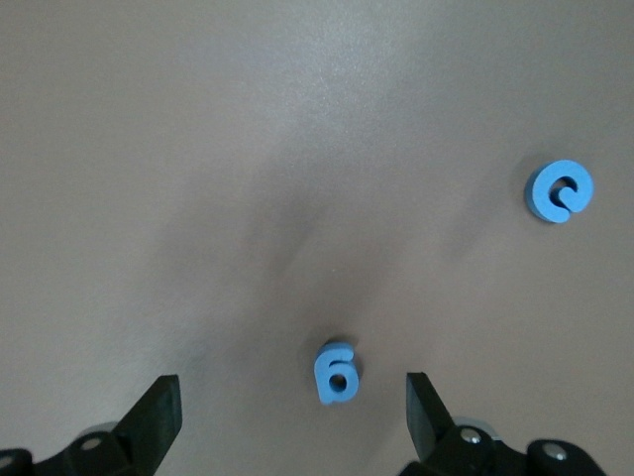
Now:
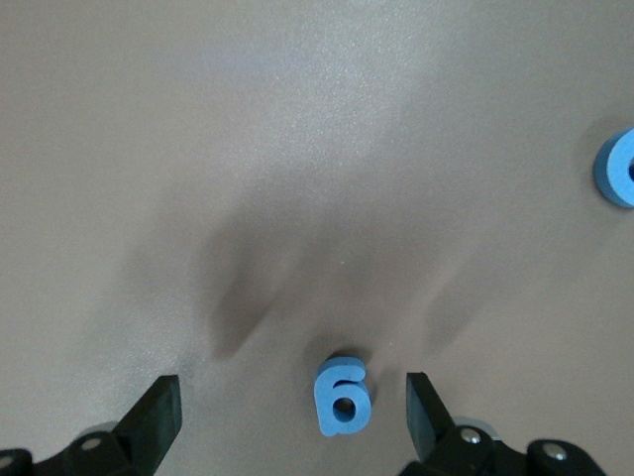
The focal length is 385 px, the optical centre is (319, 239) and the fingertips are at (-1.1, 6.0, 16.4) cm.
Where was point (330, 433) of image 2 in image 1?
[327, 401]
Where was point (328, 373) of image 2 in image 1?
[324, 355]
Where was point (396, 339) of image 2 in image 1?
[377, 328]
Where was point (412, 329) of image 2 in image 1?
[389, 320]
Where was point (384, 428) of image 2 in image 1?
[369, 397]
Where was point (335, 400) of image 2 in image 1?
[330, 376]
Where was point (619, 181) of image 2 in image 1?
[542, 203]
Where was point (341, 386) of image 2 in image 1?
[335, 365]
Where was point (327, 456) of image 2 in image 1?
[326, 420]
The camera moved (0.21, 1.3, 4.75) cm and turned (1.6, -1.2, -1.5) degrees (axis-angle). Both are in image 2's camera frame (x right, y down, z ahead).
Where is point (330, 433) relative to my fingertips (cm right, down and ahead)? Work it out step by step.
Same point in image 1: (327, 401)
Lens distortion: small
With the camera's turn undone = (327, 401) rotated by (-1.6, 1.2, 1.5) degrees = (331, 414)
Disparity in y = 414 - 433 = -19 px
Pixels from centre = 414 - 239 = 175 px
Depth = (focal length * move down - pixels from centre * move ahead) / disparity = (385 * 1.3 - 175 * 4.75) / (-19) = (500.5 - 831.25) / (-19) = -330.75 / (-19) = 17.4 cm
Right of the camera = (x - centre x) * depth / focal length = (330 - 319) * 17.4 / 385 = 0.5 cm
Down from the camera = (y - centre y) * depth / focal length = (433 - 239) * 17.4 / 385 = 8.8 cm
Offset = (right, down, depth) - fingertips = (0.5, 8.8, 17.4) - (-1.1, 6.0, 16.4) = (1.6, 2.8, 1.0) cm
If I closed now, would that point be between the fingertips? no
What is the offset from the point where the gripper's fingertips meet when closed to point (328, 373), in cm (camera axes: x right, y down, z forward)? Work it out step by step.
Same point in image 1: (324, 355)
Lens distortion: small
With the camera's turn undone = (324, 355) rotated by (-1.6, 1.2, 1.5) degrees = (329, 367)
Disparity in y = 367 - 373 = -6 px, too small to triangulate
Depth by eye ~ 16.6 cm
Right of the camera = (x - centre x) * depth / focal length = (328 - 319) * 16.6 / 385 = 0.4 cm
Down from the camera = (y - centre y) * depth / focal length = (373 - 239) * 16.6 / 385 = 5.8 cm
Offset = (right, down, depth) - fingertips = (0.4, 5.8, 16.6) - (-1.1, 6.0, 16.4) = (1.5, -0.2, 0.2) cm
If I closed now, would that point be between the fingertips? yes
